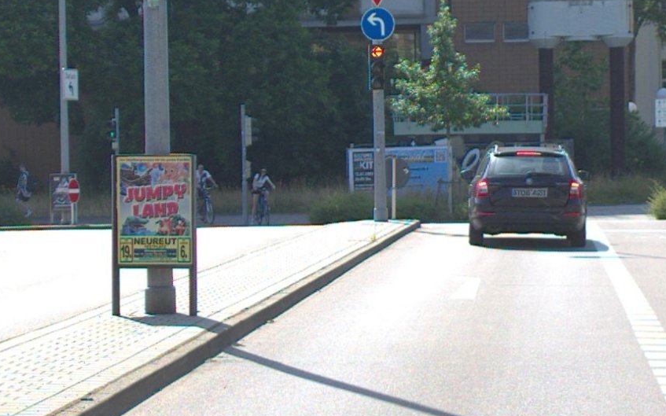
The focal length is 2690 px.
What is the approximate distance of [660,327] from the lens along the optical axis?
2236 centimetres

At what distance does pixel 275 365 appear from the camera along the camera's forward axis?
1826 centimetres

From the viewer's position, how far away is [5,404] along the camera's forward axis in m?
14.1

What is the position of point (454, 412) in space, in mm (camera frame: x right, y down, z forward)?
(693, 1150, 15293)

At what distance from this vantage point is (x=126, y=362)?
16846 millimetres

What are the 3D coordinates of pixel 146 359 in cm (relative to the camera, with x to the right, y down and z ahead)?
(-118, 95, 1706)

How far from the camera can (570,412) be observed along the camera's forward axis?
50.8 ft

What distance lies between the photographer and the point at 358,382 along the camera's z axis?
17142 mm

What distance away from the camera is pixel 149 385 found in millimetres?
15315

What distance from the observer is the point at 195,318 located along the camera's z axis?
20.9 meters

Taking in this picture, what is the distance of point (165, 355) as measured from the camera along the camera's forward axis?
17600 millimetres

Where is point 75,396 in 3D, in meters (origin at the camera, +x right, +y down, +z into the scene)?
(-1.39, 1.02, 14.56)
